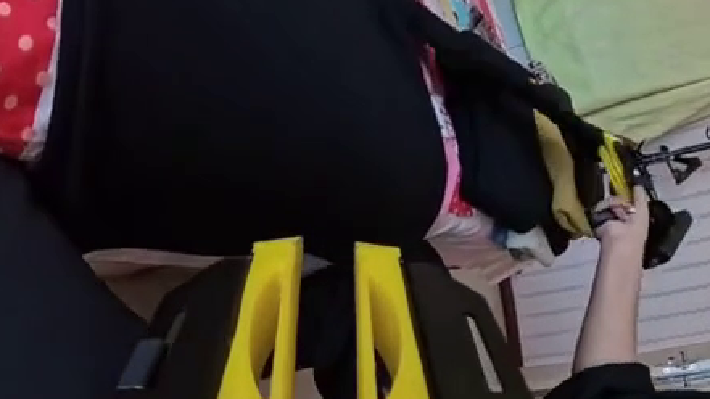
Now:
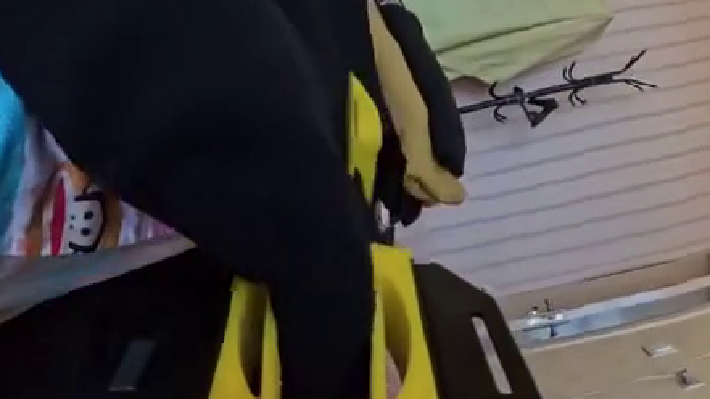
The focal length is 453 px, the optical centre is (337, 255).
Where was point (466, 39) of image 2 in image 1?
[613, 101]
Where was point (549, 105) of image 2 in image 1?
[693, 163]
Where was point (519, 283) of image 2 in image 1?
[668, 339]
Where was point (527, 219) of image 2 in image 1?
[672, 275]
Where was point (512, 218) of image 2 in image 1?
[658, 273]
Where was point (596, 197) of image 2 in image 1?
out of view
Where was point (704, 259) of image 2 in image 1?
out of view
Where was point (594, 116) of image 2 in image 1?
out of view
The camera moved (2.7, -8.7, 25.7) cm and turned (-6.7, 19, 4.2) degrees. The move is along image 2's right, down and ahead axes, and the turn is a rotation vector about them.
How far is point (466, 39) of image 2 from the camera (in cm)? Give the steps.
In image 1: (613, 101)
Lens distortion: too large to triangulate
Depth ≈ 199.8 cm
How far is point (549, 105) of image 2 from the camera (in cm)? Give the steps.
In image 1: (693, 163)
Lens distortion: too large to triangulate
Depth ≈ 214.5 cm
